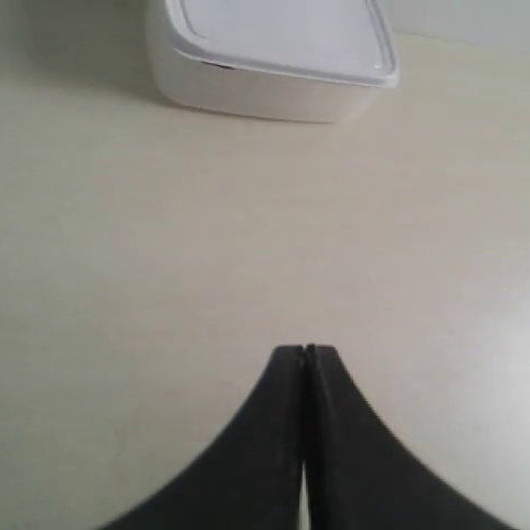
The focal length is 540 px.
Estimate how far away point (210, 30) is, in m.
0.365
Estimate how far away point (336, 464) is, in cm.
7.3
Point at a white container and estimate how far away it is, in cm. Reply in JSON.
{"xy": [279, 60], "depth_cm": 38.1}
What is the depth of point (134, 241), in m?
0.341
